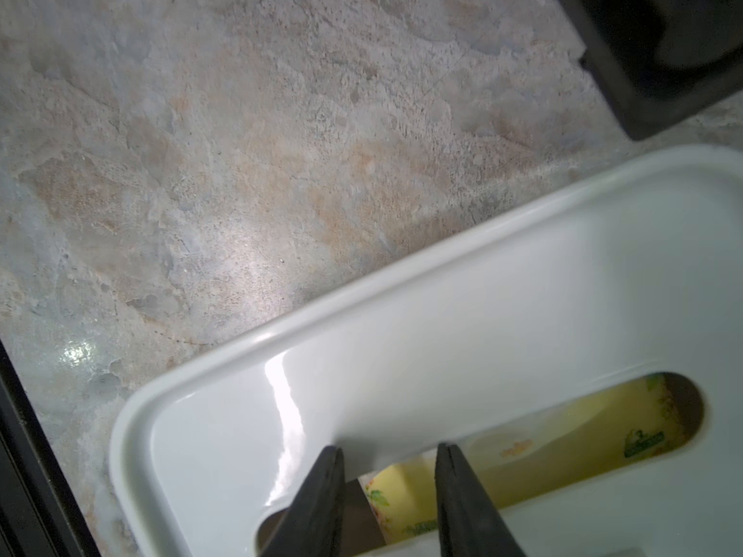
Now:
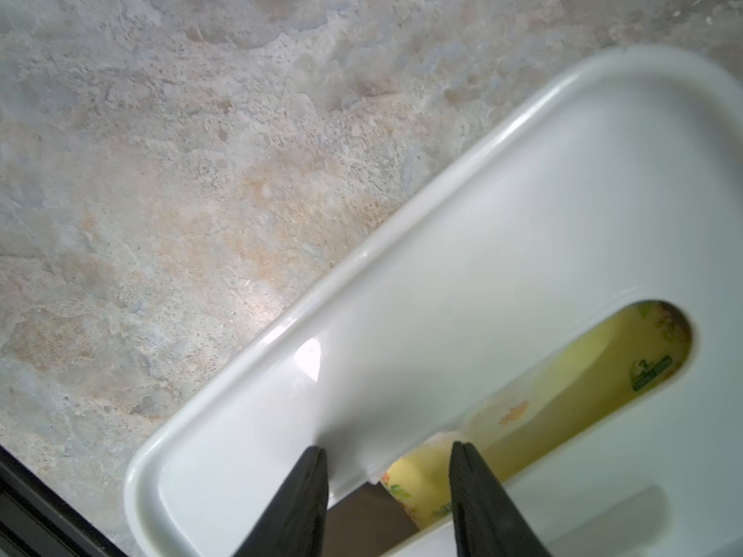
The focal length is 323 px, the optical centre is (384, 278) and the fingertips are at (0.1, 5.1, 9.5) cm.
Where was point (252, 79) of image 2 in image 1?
[407, 64]
